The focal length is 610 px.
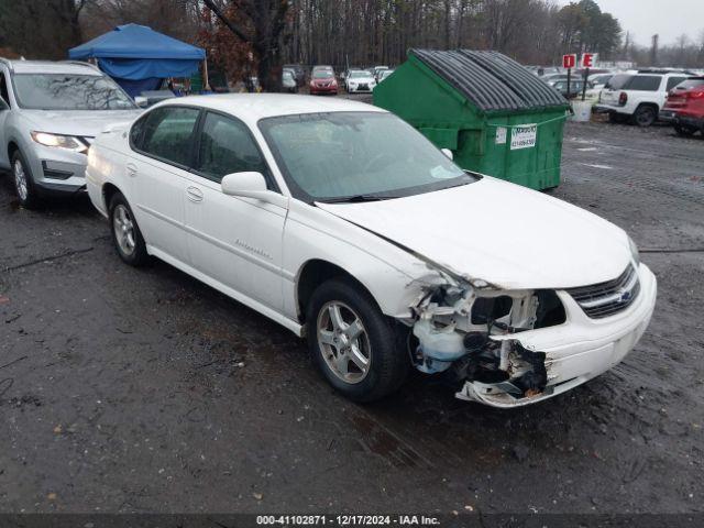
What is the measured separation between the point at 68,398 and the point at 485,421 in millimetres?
2362

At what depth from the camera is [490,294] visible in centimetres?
284

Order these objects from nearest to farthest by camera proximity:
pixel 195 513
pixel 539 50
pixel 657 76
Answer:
1. pixel 195 513
2. pixel 657 76
3. pixel 539 50

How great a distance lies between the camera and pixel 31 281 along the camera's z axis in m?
5.31

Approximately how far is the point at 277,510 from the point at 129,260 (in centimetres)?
348

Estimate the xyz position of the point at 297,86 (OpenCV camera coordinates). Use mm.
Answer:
(-3218, -10498, 35844)

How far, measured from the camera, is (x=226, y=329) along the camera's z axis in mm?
4359

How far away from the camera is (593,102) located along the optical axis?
864 inches

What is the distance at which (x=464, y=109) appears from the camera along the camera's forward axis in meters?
7.23

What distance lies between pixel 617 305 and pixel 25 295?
4.46 meters

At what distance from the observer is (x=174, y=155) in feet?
15.3

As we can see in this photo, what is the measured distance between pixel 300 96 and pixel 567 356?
3.05 m

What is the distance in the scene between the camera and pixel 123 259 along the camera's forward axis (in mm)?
5605

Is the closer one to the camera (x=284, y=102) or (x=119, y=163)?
(x=284, y=102)

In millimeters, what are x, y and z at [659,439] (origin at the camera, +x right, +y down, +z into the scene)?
(1611, 919, 3178)

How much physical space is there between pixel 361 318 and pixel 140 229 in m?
2.73

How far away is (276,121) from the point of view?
405 cm

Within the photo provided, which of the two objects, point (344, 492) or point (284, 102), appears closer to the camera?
point (344, 492)

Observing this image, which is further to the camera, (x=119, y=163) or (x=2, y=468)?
(x=119, y=163)

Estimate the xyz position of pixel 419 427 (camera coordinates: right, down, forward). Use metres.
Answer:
(0.36, 0.88, 3.27)

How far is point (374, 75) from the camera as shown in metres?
41.7

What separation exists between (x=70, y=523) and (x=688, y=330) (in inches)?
164

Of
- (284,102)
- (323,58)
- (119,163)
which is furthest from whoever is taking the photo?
(323,58)
